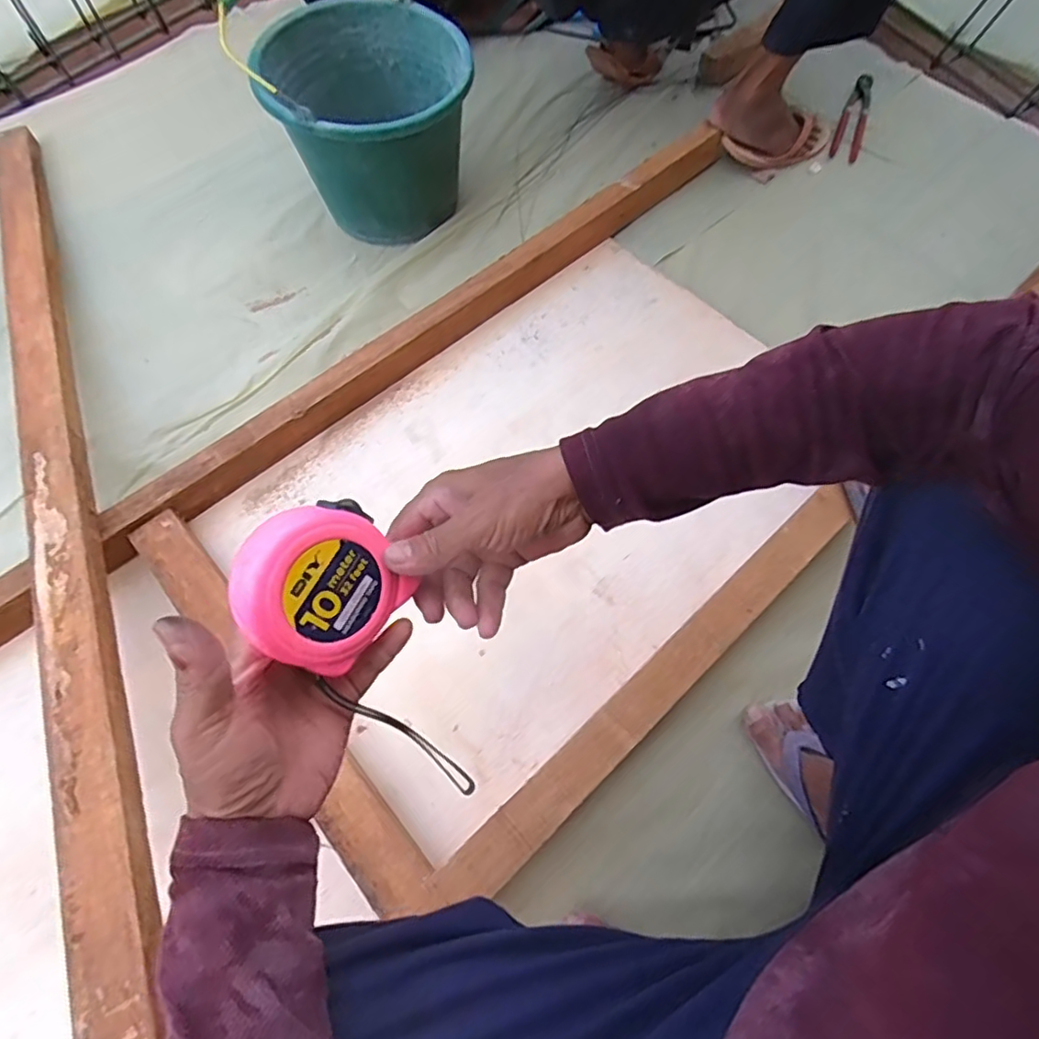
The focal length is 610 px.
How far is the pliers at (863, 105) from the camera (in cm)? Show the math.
Opposite edges: (872, 77), (847, 161)
Real size across the view ≈ 15.6 cm
Apparent size = √((872 - 847)² + (161 - 77)²) = 88 px
Distance from the camera = focal length · real size / apparent size = 610 · 15.6 / 88 = 108.1 cm
